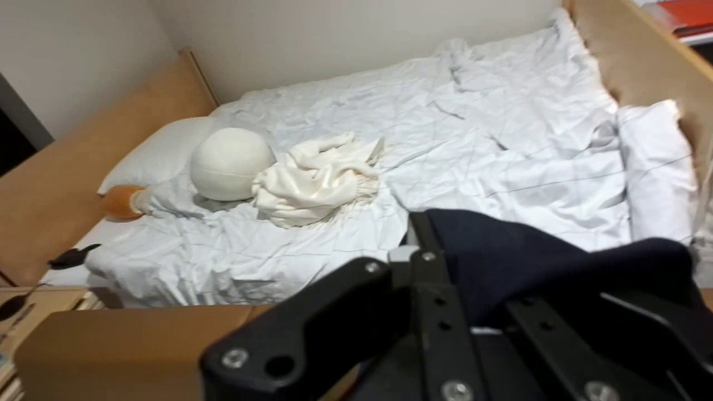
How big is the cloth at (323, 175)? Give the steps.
Actual size ≈ 52.3 cm
Edge pixels: (255, 206), (383, 149)
Size in pixels = √((383 - 255)² + (206 - 149)²) = 140 px
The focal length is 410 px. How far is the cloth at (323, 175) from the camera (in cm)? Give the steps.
Distance from the camera = focal length × actual size / size in pixels = 410 × 52.3 / 140 = 153.2 cm
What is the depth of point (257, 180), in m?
1.526
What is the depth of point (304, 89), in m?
2.451
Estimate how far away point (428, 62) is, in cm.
216.9
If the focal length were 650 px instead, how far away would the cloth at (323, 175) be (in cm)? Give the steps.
Distance from the camera = focal length × actual size / size in pixels = 650 × 52.3 / 140 = 242.8 cm
